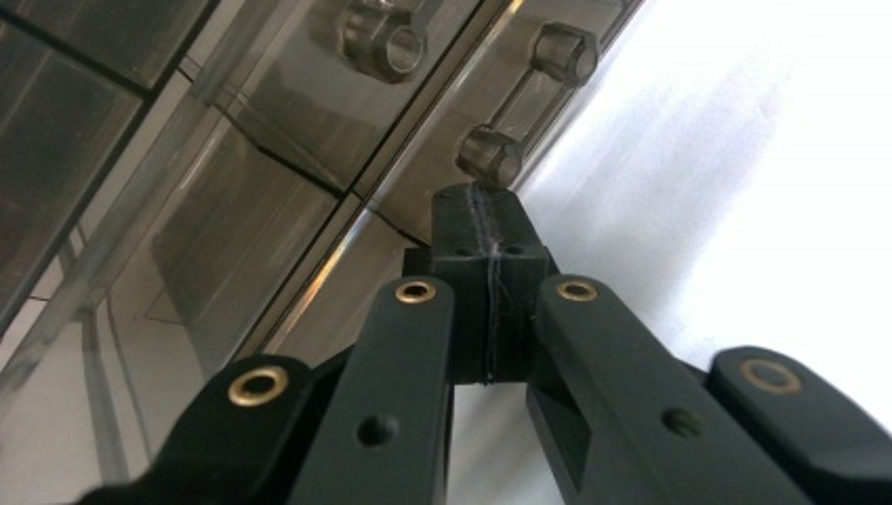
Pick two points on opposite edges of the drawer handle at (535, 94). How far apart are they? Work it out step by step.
Physical size ≈ 3.5 cm
Endpoints: (477, 177), (581, 29)
Size in the image = √((581 − 477)² + (177 − 29)²) = 181 px
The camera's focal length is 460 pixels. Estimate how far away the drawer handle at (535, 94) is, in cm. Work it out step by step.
Depth = focal length × physical size / size in the image = 460 × 3.5 / 181 = 8.9 cm
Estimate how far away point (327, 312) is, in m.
0.096
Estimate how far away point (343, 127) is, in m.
0.075
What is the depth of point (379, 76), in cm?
6.9
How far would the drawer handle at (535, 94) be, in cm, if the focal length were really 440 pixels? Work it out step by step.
Depth = focal length × physical size / size in the image = 440 × 3.5 / 181 = 8.5 cm
